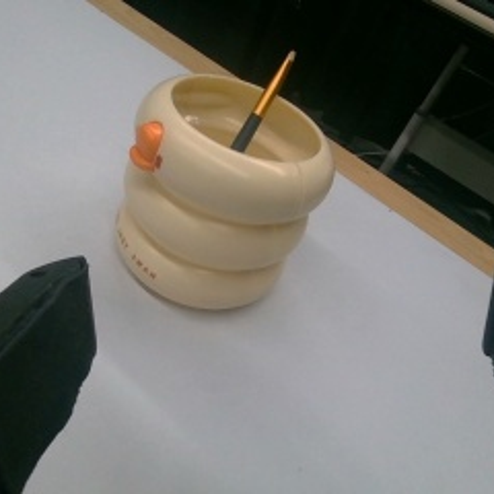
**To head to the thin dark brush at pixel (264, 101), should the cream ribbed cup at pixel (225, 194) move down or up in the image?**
up

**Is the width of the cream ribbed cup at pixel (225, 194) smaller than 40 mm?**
nope

